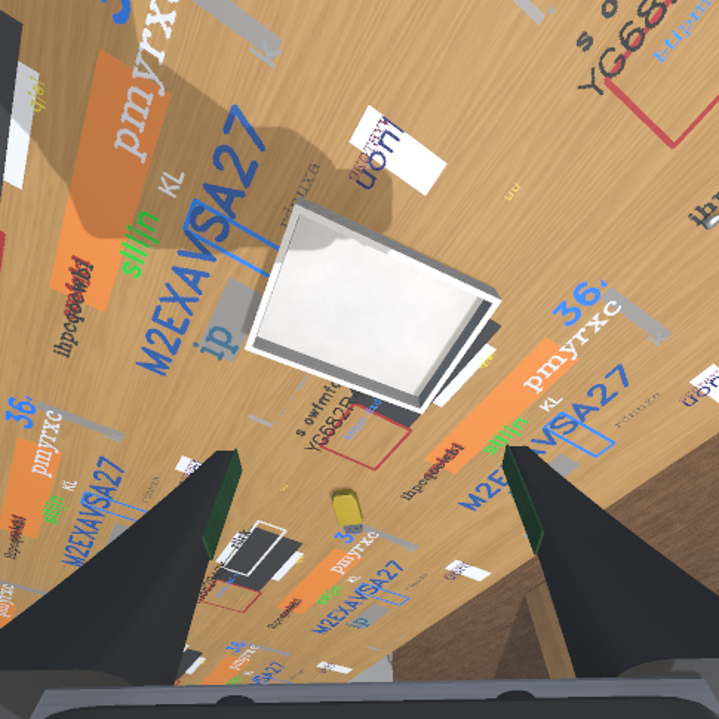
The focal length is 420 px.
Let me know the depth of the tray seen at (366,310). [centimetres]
Around 20.7 centimetres.
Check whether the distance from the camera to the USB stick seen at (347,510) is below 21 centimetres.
Nope.
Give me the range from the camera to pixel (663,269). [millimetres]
Around 196 millimetres.
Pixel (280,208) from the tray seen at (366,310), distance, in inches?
Around 2.3 inches.
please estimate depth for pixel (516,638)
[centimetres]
Around 192.7 centimetres.
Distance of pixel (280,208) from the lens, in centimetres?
Around 18.5 centimetres.
